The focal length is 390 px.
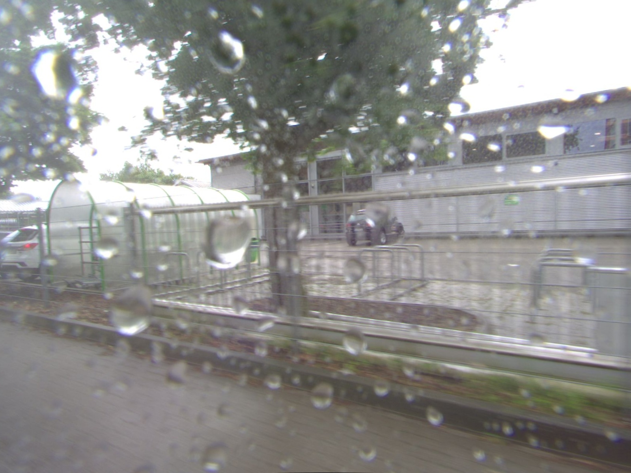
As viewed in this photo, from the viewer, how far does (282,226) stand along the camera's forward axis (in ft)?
13.1

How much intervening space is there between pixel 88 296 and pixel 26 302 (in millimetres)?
952

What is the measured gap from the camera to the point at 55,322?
5556 millimetres

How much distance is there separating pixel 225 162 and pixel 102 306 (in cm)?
2771

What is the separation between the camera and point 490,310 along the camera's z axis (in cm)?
598

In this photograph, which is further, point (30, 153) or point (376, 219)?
point (30, 153)

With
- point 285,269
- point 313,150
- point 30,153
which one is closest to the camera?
point 285,269

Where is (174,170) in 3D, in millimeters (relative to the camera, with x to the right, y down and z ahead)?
(-2009, -911, 5585)

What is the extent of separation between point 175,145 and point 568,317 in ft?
19.8

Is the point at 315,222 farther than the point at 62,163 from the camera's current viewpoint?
No

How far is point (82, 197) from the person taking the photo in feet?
31.8

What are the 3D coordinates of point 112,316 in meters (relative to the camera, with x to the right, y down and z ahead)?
(-2.85, 1.08, 5.48)

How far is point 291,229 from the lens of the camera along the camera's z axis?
3.58 m

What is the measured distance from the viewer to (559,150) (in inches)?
778

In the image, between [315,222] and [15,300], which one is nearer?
[315,222]

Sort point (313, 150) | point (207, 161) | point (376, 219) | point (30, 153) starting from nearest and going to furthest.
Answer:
point (376, 219) → point (313, 150) → point (30, 153) → point (207, 161)

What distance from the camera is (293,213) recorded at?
3.54 meters

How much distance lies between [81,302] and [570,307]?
806 cm

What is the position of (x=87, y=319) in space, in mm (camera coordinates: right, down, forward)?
(-3220, 1125, 5532)

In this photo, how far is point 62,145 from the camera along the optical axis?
29.7 ft

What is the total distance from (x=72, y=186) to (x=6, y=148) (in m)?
1.40

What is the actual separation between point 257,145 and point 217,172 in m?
30.1

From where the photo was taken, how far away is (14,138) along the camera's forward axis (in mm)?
8516
